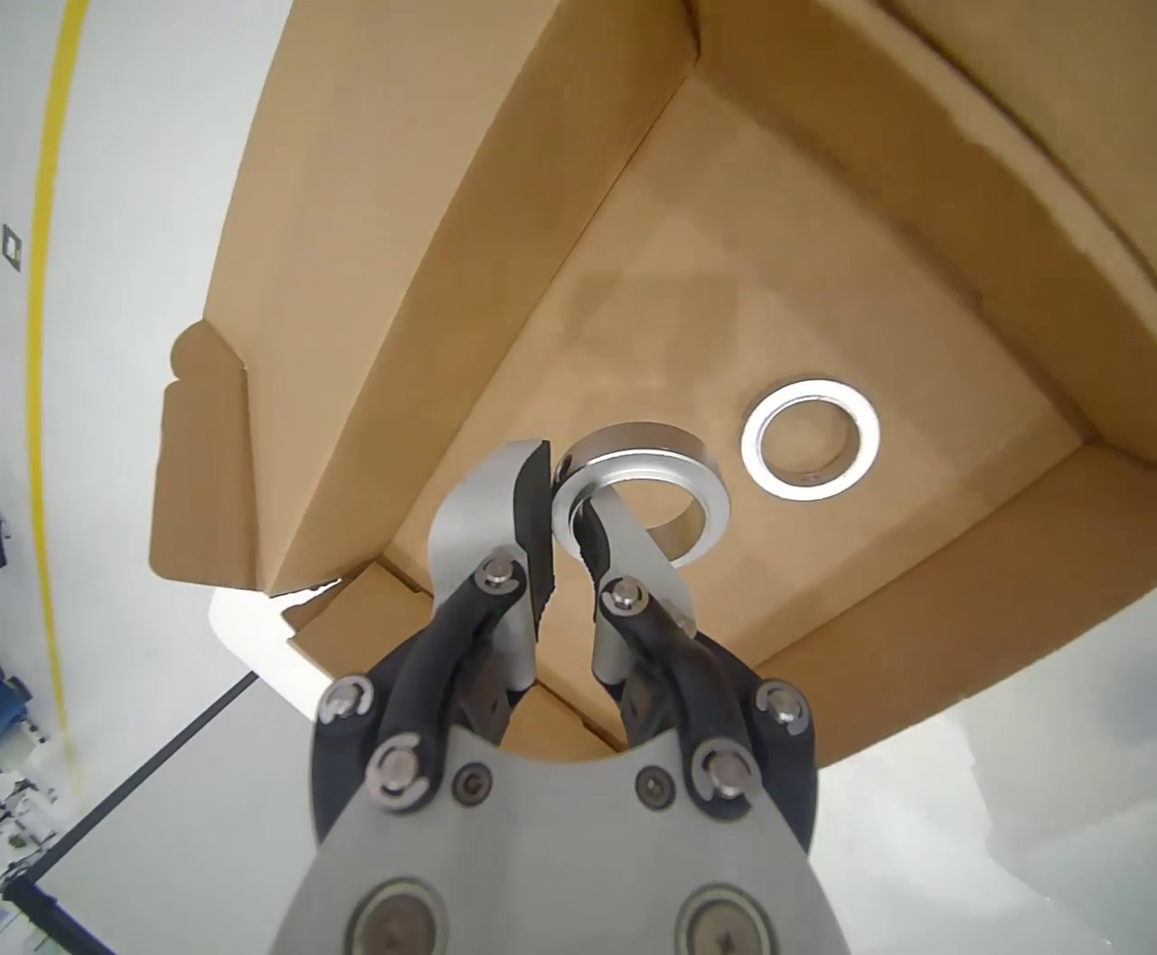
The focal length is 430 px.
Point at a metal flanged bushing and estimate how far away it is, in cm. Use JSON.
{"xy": [850, 466], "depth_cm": 16.7}
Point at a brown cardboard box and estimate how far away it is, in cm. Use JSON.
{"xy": [447, 260], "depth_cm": 14.0}
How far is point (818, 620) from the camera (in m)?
0.206
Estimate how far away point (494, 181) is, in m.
0.129
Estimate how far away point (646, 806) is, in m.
0.056
